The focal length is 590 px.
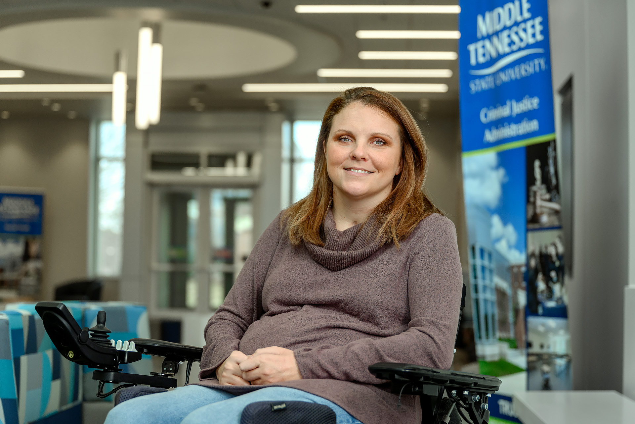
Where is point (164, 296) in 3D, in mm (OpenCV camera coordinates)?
(-2922, 1612, 11219)

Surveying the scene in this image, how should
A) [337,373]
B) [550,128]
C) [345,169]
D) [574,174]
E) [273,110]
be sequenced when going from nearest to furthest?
[337,373] → [345,169] → [550,128] → [574,174] → [273,110]

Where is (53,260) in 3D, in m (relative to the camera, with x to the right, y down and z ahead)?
(-5.34, 0.99, 11.84)

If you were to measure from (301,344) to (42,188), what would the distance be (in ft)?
37.9

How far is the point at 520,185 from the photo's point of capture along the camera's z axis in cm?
313

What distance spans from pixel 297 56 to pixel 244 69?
3.85 feet

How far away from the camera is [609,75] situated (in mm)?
3486

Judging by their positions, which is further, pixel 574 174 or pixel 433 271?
pixel 574 174

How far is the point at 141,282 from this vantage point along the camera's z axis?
11.0 metres

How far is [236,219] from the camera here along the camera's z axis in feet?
36.9

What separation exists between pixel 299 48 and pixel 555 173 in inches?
190

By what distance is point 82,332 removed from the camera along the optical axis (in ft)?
4.91

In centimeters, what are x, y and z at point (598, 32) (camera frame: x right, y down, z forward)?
(174, -111, 364)

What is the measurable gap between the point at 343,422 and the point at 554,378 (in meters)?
2.12

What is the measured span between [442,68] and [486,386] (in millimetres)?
7239

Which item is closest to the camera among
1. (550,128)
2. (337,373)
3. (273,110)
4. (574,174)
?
(337,373)

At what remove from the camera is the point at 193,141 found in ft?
36.3

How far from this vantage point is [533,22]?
121 inches

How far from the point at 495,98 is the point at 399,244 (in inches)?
79.6

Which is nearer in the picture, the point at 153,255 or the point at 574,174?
the point at 574,174

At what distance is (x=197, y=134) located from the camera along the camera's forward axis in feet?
36.3

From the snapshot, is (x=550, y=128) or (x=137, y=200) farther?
(x=137, y=200)

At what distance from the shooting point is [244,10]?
623 centimetres
